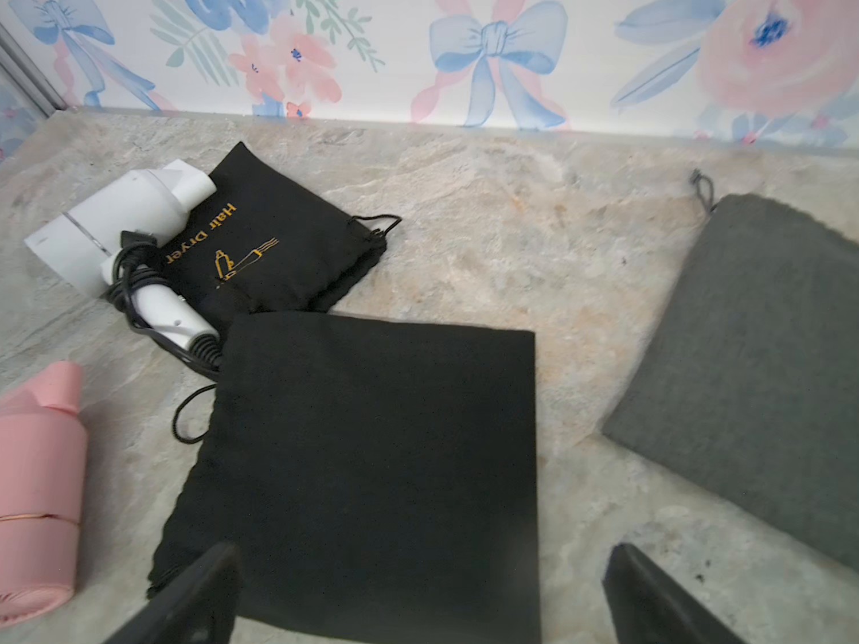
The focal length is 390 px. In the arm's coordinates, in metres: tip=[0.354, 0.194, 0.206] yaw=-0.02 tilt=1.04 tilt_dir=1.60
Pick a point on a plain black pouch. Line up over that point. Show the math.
Plain black pouch: pixel (372, 453)
Where the gripper would land: (454, 593)
Error right in the image ≈ -0.060 m
Error up in the image ≈ 0.084 m
Image right, in the arm's axes = (cos(yaw), sin(yaw)) = (cos(-0.02), sin(-0.02)) = (1.000, -0.020)
Image up, in the arm's axes = (-sin(yaw), cos(yaw)) = (0.020, 1.000)
Move = error right * image right + error up * image up = -0.060 * (1.000, -0.020) + 0.084 * (0.020, 1.000) = (-0.058, 0.085) m
Goal = tip + move = (0.354, 0.194) + (-0.058, 0.085) = (0.296, 0.279) m
Length of the move = sqrt((-0.058)^2 + 0.085^2) = 0.103 m
Lined up before the move (within 0.02 m)? 0.103 >= 0.02, so no
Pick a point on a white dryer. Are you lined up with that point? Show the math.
White dryer: pixel (110, 227)
Where the gripper would land: (454, 593)
Error right in the image ≈ -0.324 m
Error up in the image ≈ 0.282 m
Image right, in the arm's axes = (cos(yaw), sin(yaw)) = (cos(-0.02), sin(-0.02)) = (1.000, -0.020)
Image up, in the arm's axes = (-sin(yaw), cos(yaw)) = (0.020, 1.000)
Move = error right * image right + error up * image up = -0.324 * (1.000, -0.020) + 0.282 * (0.020, 1.000) = (-0.318, 0.288) m
Goal = tip + move = (0.354, 0.194) + (-0.318, 0.288) = (0.036, 0.482) m
Length of the move = sqrt((-0.318)^2 + 0.288^2) = 0.429 m
Lined up (within 0.02 m)? 0.429 >= 0.02, so no
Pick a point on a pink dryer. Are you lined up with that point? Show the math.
Pink dryer: pixel (15, 506)
Where the gripper would land: (454, 593)
Error right in the image ≈ -0.287 m
Error up in the image ≈ 0.043 m
Image right, in the arm's axes = (cos(yaw), sin(yaw)) = (cos(-0.02), sin(-0.02)) = (1.000, -0.020)
Image up, in the arm's axes = (-sin(yaw), cos(yaw)) = (0.020, 1.000)
Move = error right * image right + error up * image up = -0.287 * (1.000, -0.020) + 0.043 * (0.020, 1.000) = (-0.286, 0.049) m
Goal = tip + move = (0.354, 0.194) + (-0.286, 0.049) = (0.068, 0.243) m
Length of the move = sqrt((-0.286)^2 + 0.049^2) = 0.290 m
Lined up (within 0.02 m)? 0.290 >= 0.02, so no
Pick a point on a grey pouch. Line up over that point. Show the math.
Grey pouch: pixel (832, 417)
Where the gripper would land: (454, 593)
Error right in the image ≈ 0.268 m
Error up in the image ≈ 0.099 m
Image right, in the arm's axes = (cos(yaw), sin(yaw)) = (cos(-0.02), sin(-0.02)) = (1.000, -0.020)
Image up, in the arm's axes = (-sin(yaw), cos(yaw)) = (0.020, 1.000)
Move = error right * image right + error up * image up = 0.268 * (1.000, -0.020) + 0.099 * (0.020, 1.000) = (0.270, 0.094) m
Goal = tip + move = (0.354, 0.194) + (0.270, 0.094) = (0.624, 0.288) m
Length of the move = sqrt(0.270^2 + 0.094^2) = 0.286 m
Lined up before the move (within 0.02 m)? 0.286 >= 0.02, so no
